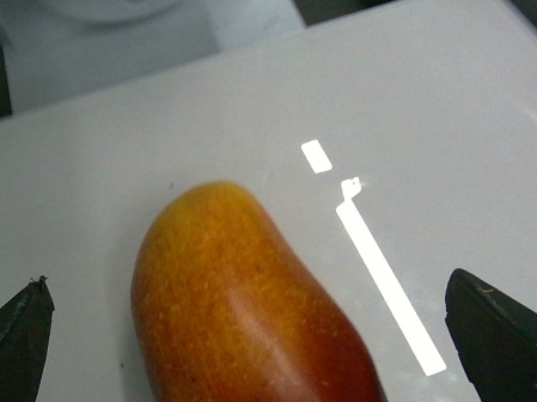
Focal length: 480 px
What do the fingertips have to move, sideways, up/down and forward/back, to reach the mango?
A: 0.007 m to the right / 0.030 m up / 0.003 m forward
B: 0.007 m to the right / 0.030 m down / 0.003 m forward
B
